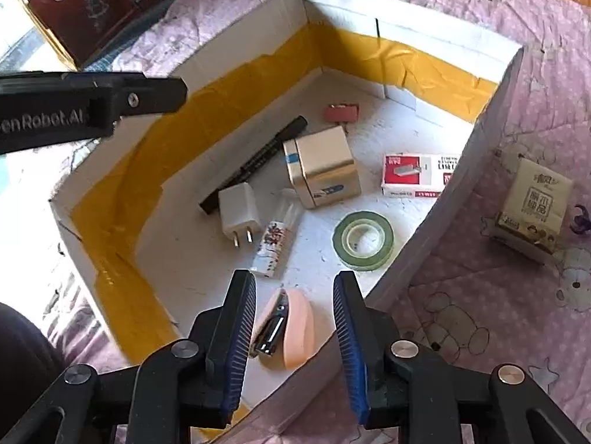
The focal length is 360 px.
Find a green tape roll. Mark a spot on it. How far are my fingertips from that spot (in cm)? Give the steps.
Where the fingertips would meet: pixel (295, 286), depth ≈ 12.9 cm
Green tape roll: pixel (358, 228), depth ≈ 28.4 cm
Forward = object depth − fingertip depth = 28.4 − 12.9 = 15.5 cm
Right of the fingertips ≈ 5.2 cm
Down from the fingertips ≈ -0.4 cm
Distance = √(forward² + right² + down²) = √(15.5² + 5.2² + (-0.4)²) = 16.4 cm
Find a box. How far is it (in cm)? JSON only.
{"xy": [410, 175], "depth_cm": 28.4}
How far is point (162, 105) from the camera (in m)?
0.161
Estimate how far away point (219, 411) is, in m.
0.064
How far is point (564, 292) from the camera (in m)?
0.209
